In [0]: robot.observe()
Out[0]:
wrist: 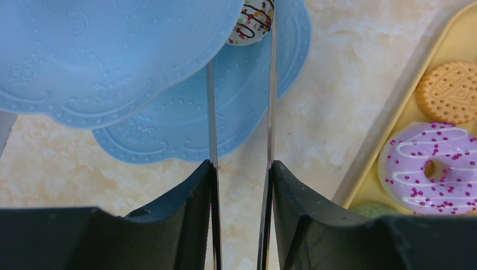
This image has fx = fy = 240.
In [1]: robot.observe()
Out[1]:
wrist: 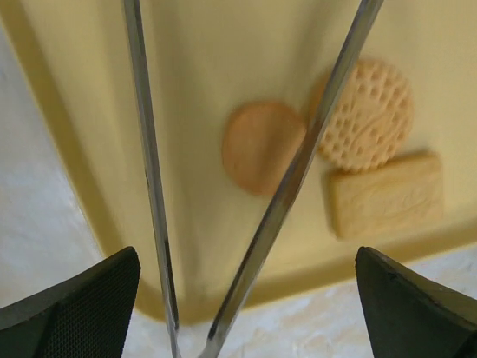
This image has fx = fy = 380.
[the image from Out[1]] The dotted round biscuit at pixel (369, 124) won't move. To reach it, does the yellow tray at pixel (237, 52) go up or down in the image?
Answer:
down
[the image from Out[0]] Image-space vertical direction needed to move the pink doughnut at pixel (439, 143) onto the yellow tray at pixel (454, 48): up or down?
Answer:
up
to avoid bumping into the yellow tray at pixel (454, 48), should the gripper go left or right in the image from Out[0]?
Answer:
left
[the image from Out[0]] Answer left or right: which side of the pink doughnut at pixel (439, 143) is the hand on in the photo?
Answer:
left
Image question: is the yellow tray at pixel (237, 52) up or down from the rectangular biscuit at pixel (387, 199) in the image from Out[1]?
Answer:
up
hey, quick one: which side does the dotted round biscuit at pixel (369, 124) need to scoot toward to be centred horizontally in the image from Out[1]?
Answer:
left
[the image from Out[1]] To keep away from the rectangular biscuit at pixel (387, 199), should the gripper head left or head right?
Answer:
left
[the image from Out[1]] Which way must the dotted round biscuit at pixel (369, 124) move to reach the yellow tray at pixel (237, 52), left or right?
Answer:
left
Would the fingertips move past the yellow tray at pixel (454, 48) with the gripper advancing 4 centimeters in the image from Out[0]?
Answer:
No
